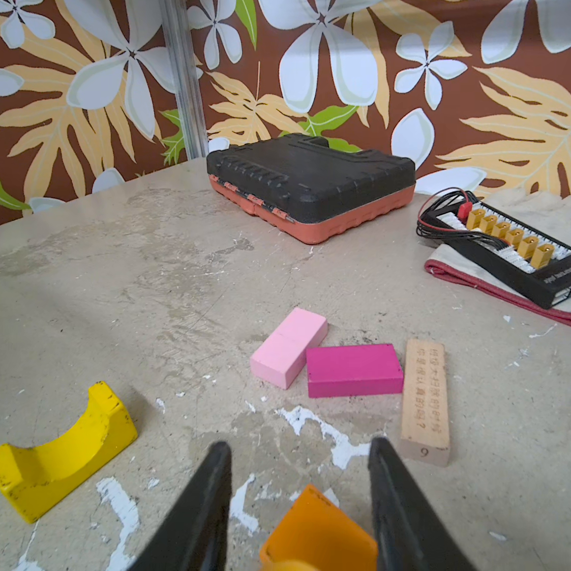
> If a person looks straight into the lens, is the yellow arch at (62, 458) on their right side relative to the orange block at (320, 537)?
yes
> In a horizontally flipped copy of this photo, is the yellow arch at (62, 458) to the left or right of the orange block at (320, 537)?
right
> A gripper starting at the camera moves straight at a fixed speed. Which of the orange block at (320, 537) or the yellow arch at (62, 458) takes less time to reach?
the orange block
